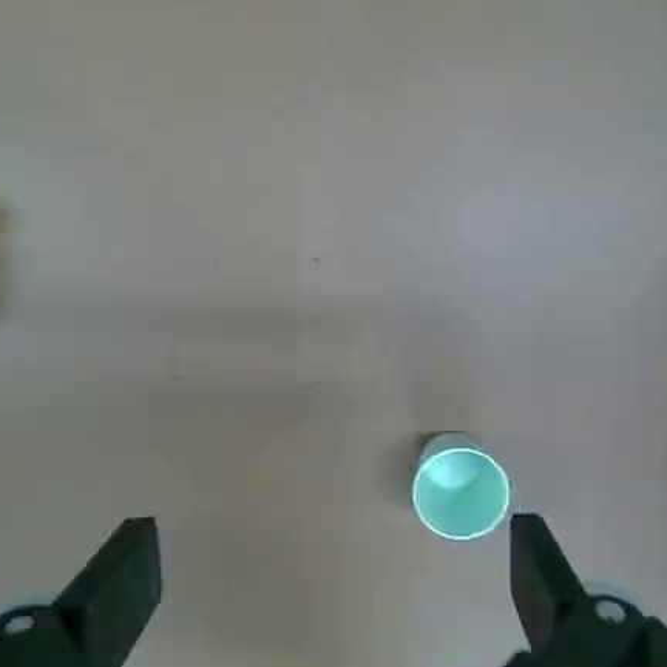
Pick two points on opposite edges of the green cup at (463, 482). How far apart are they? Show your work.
Actual span: about 8.1 cm
Edge pixels: (423, 522), (490, 456)
Span in the image = sqrt((490 - 423)^2 + (522 - 456)^2) = 94 px
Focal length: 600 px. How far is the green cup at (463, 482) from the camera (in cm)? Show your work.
Distance = focal length * actual span / span in the image = 600 * 8.1 / 94 = 51.7 cm
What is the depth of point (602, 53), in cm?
53.5
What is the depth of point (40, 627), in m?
0.095
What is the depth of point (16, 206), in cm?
56.4
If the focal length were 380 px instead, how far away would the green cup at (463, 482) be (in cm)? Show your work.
Distance = focal length * actual span / span in the image = 380 * 8.1 / 94 = 32.7 cm
